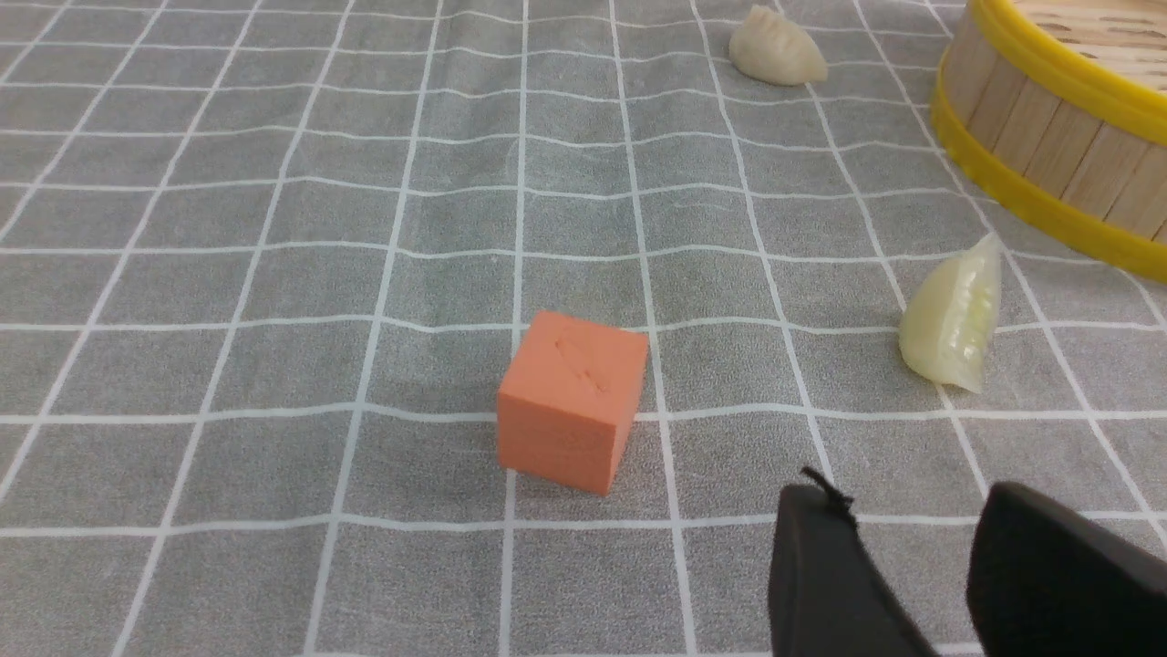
The span of the greenish dumpling located at (954, 329) from edge to edge is 29 mm.
